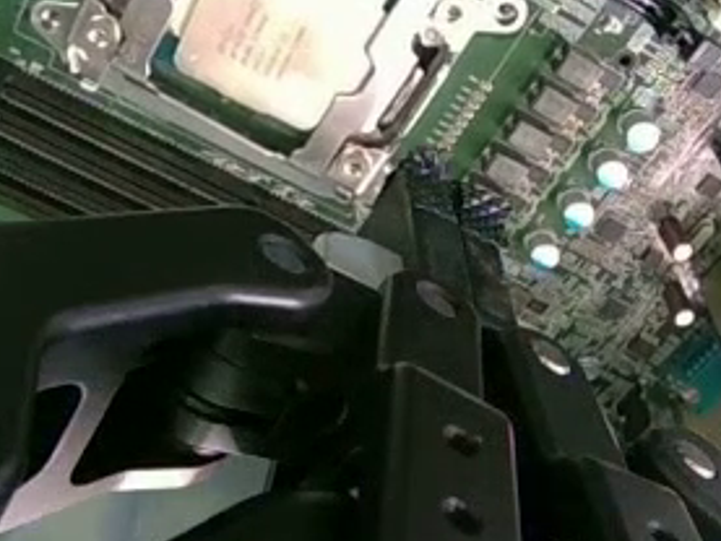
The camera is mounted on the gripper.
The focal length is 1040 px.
The z-distance from the camera to the cpu near (x=279, y=9) is 0.239 meters.
In this image, the depth of pixel (x=121, y=253) is roughly 0.101 meters.
Depth comparison of pixel (x=235, y=126) and pixel (x=407, y=191): the farther is pixel (x=235, y=126).
From where the picture was taken, pixel (x=167, y=102) is about 0.259 meters away.
The distance between the lens and pixel (x=292, y=110) is 0.253 meters.
Pixel (x=123, y=318) sits 0.094 meters from the camera.
Pixel (x=443, y=107) lies at roughly 0.261 meters from the camera.
